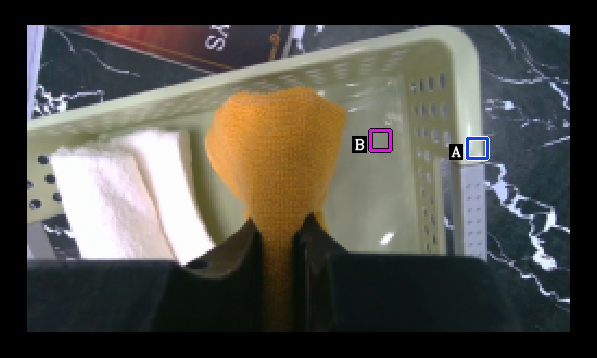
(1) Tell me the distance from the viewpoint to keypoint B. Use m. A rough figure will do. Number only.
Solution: 0.21
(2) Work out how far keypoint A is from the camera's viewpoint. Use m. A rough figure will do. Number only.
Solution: 0.13
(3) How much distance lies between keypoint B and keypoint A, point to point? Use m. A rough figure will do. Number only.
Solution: 0.09
